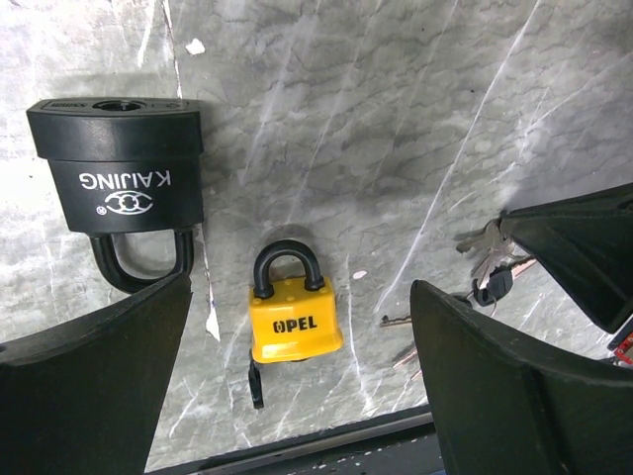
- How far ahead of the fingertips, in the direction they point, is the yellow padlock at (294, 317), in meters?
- approximately 0.013 meters
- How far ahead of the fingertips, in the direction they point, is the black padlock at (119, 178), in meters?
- approximately 0.026 meters
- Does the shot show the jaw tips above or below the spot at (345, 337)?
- above
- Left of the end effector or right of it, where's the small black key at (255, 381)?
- left
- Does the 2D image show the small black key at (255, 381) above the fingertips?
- no
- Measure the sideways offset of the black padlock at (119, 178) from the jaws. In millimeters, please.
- 67 millimeters left
